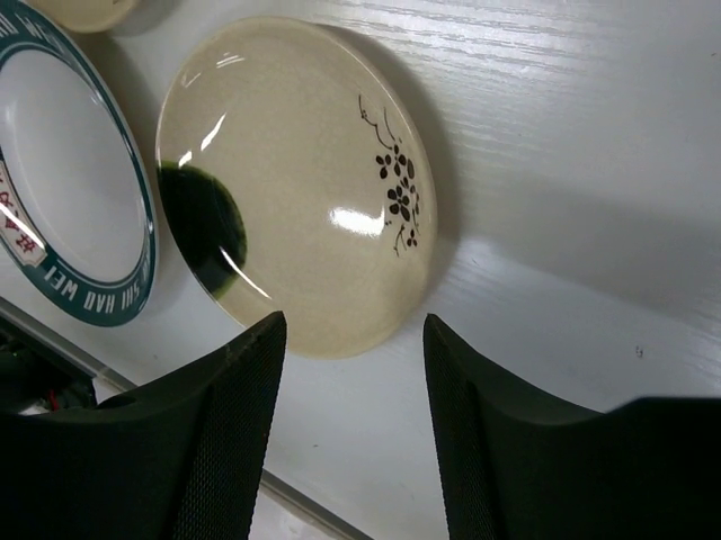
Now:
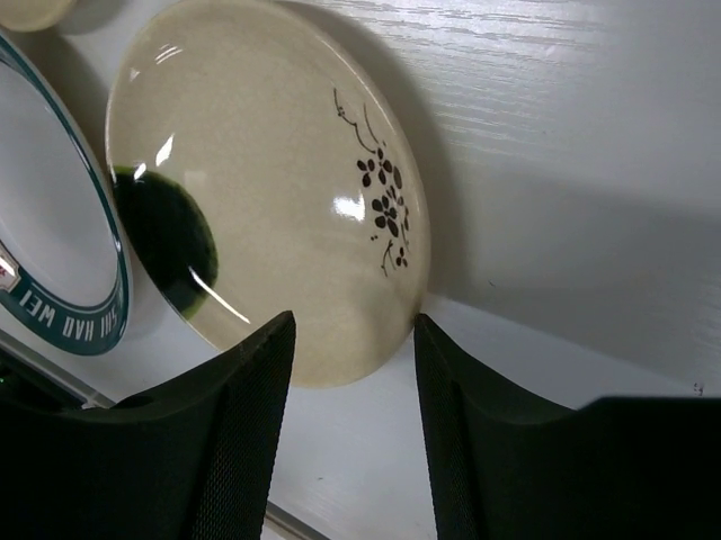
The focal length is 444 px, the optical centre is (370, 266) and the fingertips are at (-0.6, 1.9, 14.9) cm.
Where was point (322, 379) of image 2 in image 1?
[333, 351]
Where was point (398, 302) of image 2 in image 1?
[407, 278]
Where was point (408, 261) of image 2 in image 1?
[418, 241]
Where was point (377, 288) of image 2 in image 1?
[389, 268]
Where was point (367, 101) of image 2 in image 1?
[387, 105]
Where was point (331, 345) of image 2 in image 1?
[343, 320]
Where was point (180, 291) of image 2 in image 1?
[211, 272]
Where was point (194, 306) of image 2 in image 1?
[223, 286]
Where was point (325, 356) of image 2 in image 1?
[336, 329]
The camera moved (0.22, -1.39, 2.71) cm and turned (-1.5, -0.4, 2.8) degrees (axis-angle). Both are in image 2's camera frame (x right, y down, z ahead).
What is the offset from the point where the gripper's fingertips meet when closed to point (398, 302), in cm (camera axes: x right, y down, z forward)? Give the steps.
Same point in image 1: (407, 278)
Lens distortion: small
Without the rotation = (407, 278) rotated by (1.5, 0.4, -2.8) degrees = (410, 264)
Disparity in y = 264 − 302 = -38 px
Pixels from centre = 264 − 266 = -2 px
Depth = (focal length × move down − pixels from centre × move ahead) / disparity = (444 × (-1.39) − (-2) × 2.71) / (-38) = (-617.16 − (-5.42)) / (-38) = -611.74 / (-38) = 16.1 cm
Right of the camera = (x − centre x) × depth / focal length = (398 − 370) × 16.1 / 444 = 1.0 cm
Down from the camera = (y − centre y) × depth / focal length = (302 − 266) × 16.1 / 444 = 1.3 cm
Offset = (right, down, depth) − fingertips = (1.0, 1.3, 16.1) − (-0.6, 1.9, 14.9) = (1.6, -0.6, 1.2) cm
If I closed now, would that point be between the fingertips? maybe
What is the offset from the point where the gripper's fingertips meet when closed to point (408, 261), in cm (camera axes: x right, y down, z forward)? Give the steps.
Same point in image 1: (418, 241)
Lens distortion: small
Without the rotation = (418, 241) rotated by (1.5, 0.4, -2.8) degrees = (420, 227)
Disparity in y = 227 − 261 = -34 px
Pixels from centre = 227 − 266 = -39 px
Depth = (focal length × move down − pixels from centre × move ahead) / disparity = (444 × (-1.39) − (-39) × 2.71) / (-34) = (-617.16 − (-105.69)) / (-34) = -511.47 / (-34) = 15.0 cm
Right of the camera = (x − centre x) × depth / focal length = (408 − 370) × 15.0 / 444 = 1.3 cm
Down from the camera = (y − centre y) × depth / focal length = (261 − 266) × 15.0 / 444 = -0.2 cm
Offset = (right, down, depth) − fingertips = (1.3, -0.2, 15.0) − (-0.6, 1.9, 14.9) = (1.9, -2.1, 0.1) cm
If I closed now, would that point be between the fingertips? no
